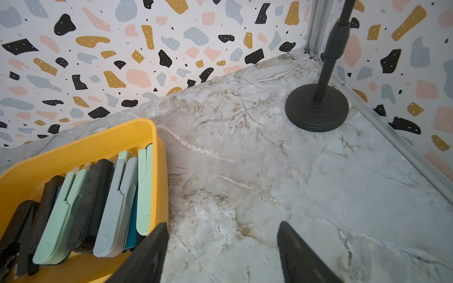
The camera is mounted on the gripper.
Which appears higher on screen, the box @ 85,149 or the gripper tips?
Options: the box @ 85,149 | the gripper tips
the box @ 85,149
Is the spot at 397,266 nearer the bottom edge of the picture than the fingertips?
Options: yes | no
yes
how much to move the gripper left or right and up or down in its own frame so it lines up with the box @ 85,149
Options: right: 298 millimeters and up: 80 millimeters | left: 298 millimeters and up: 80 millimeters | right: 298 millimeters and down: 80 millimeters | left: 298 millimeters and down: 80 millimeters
left: 298 millimeters and down: 80 millimeters
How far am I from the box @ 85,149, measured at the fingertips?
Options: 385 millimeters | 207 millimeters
385 millimeters
